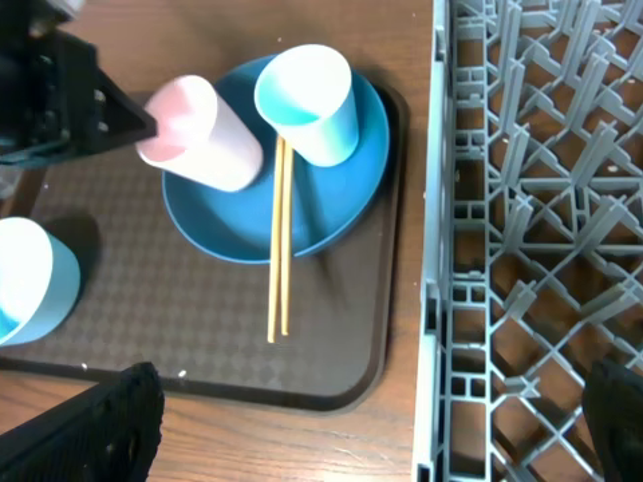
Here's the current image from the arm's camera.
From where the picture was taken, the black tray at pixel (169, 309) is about 0.387 m away.
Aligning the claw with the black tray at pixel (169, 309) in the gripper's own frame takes 0.175 m to the left and 0.147 m down.
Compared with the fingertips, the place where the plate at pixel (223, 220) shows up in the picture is higher.
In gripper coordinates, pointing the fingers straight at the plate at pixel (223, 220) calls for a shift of 0.131 m to the left and 0.079 m down.
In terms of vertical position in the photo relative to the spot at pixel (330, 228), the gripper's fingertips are further down.
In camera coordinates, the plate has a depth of 0.400 m.
